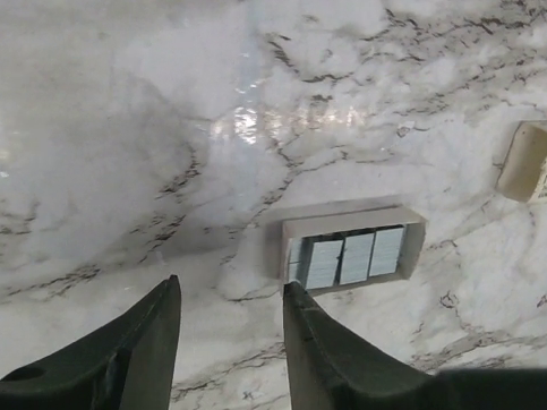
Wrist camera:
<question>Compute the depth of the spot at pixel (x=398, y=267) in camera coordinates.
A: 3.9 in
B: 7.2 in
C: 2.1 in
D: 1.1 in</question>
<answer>B</answer>
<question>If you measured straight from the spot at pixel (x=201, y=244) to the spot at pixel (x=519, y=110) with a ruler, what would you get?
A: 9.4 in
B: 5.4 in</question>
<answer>B</answer>
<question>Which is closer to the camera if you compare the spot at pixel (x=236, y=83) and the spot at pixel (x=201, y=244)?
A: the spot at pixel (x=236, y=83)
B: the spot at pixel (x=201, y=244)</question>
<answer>A</answer>
